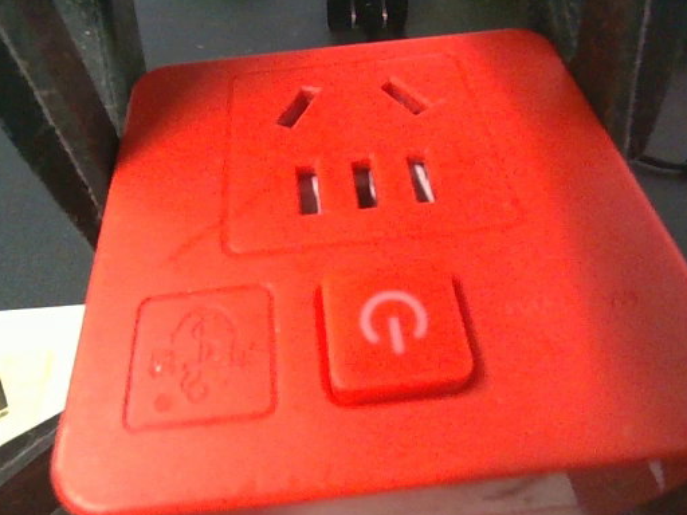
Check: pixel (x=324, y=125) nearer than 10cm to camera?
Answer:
Yes
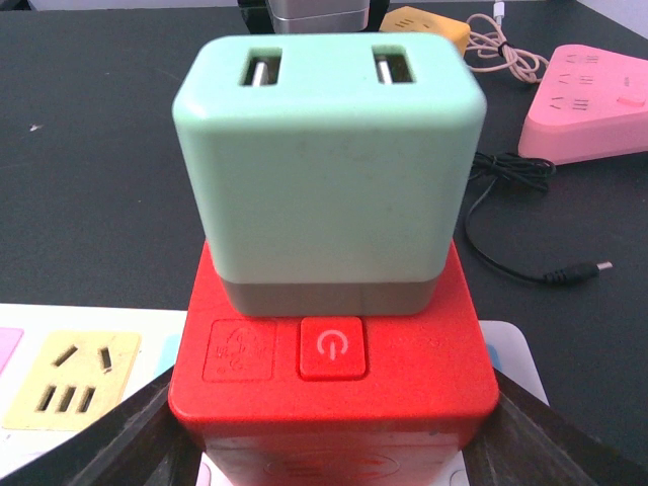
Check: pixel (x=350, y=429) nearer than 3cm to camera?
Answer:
No
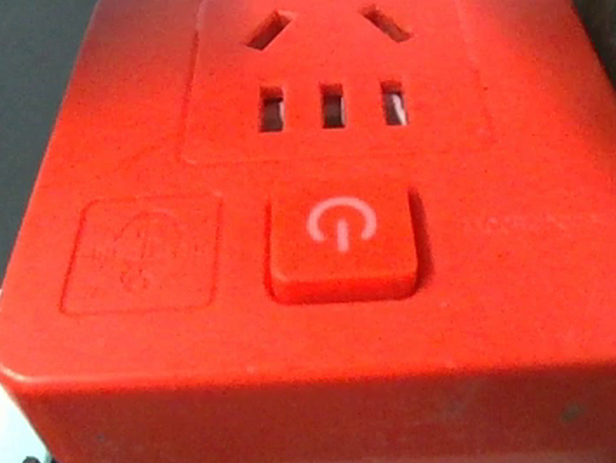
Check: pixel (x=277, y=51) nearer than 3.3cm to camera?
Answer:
No
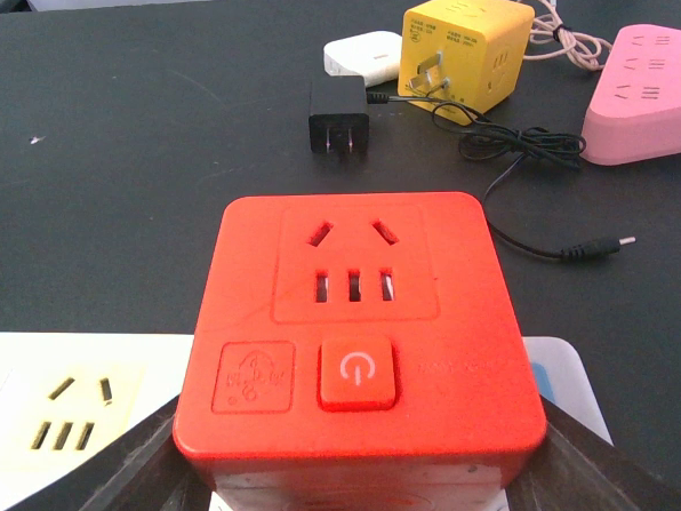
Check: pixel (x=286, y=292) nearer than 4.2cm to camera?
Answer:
No
